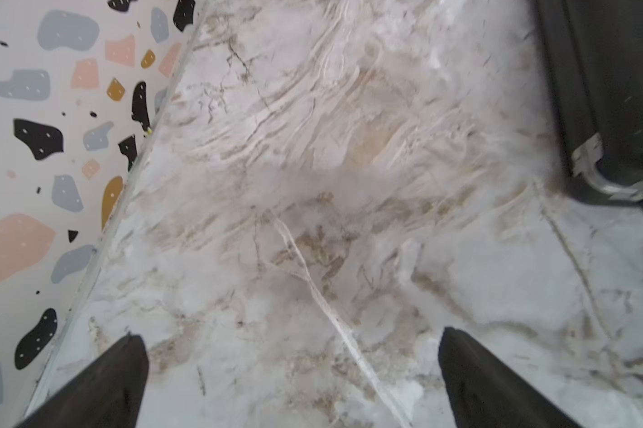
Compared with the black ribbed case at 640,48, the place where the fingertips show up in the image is lower.
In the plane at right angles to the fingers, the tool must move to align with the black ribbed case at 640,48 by 17.5 cm right and 7.2 cm up.
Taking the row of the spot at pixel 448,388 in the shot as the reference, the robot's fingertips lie above it.
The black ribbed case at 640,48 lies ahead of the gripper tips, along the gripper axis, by 10.3 cm.
